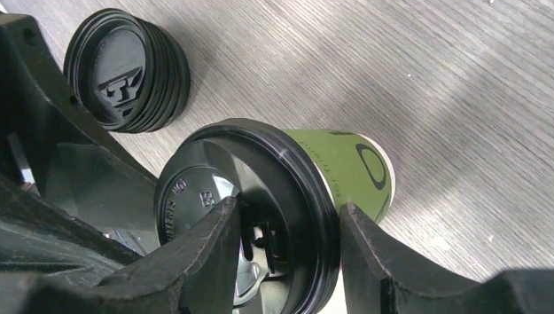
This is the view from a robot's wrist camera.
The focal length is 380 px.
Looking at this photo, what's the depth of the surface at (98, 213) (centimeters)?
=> 19.8 cm or so.
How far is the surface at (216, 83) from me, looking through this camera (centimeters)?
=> Somewhere near 30.3 cm.
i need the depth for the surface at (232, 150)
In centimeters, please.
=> The camera is 13.9 cm from the surface at (232, 150).
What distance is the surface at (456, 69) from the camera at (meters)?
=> Roughly 0.196 m from the viewpoint.
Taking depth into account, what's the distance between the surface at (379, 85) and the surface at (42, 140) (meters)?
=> My estimate is 0.176 m.
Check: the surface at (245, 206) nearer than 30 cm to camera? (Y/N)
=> Y
